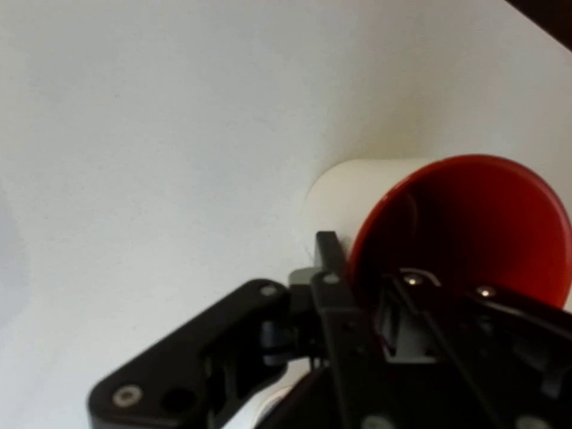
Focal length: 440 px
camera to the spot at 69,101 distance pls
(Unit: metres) 0.221m
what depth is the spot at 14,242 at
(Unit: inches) 9.0in
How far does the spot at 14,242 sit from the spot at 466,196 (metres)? 0.230m
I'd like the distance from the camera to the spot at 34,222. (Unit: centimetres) 22.9cm
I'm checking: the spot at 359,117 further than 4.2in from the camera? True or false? True
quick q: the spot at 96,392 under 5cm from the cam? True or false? False
